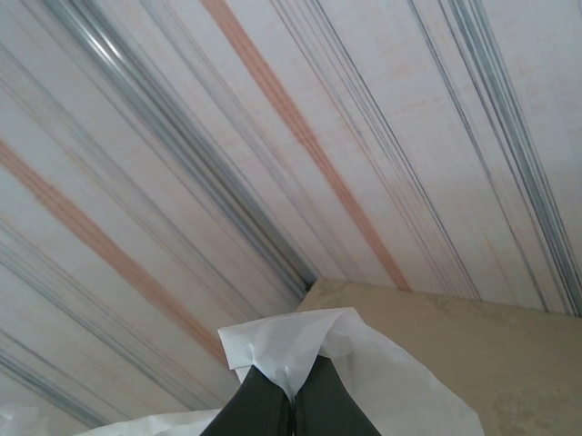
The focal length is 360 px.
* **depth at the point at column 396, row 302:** 66cm
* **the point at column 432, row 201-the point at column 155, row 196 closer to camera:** the point at column 432, row 201
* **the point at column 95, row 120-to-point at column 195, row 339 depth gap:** 10cm
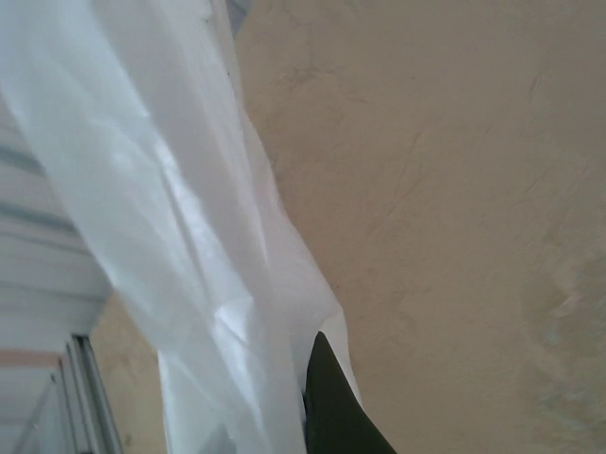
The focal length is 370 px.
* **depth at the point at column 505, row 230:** 21cm
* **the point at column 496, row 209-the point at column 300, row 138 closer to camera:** the point at column 496, row 209
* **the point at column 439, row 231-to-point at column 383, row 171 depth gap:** 5cm
